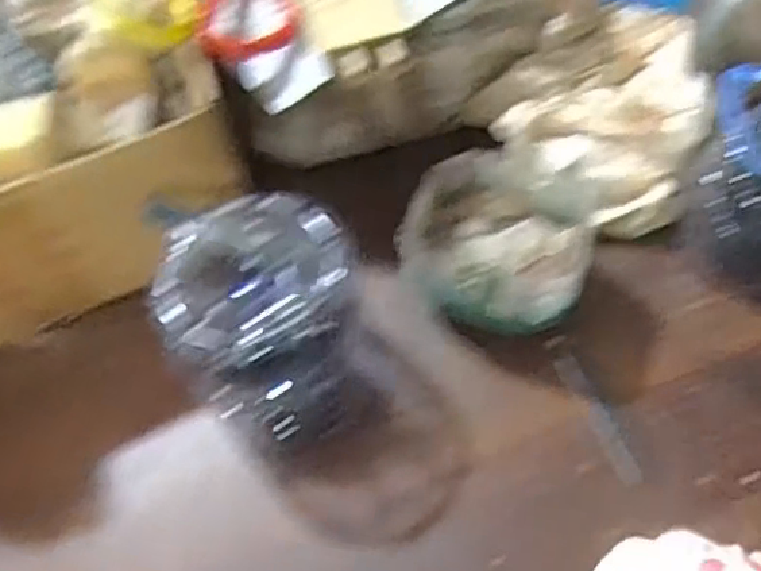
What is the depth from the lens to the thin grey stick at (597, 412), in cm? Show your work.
Opposite edges: (563, 355), (639, 483)
Actual size parallel to the image plane: about 8.5 cm
Size in the image = sqrt((639 - 563)^2 + (483 - 355)^2) = 149 px
Focal length: about 830 px
Depth = focal length * actual size / size in the image = 830 * 8.5 / 149 = 47.3 cm
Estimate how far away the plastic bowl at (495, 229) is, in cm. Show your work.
Opposite edges: (394, 241), (595, 241)
Actual size parallel to the image plane: about 12.2 cm
Size in the image = 595 - 394 = 201 px
Depth = focal length * actual size / size in the image = 830 * 12.2 / 201 = 50.4 cm
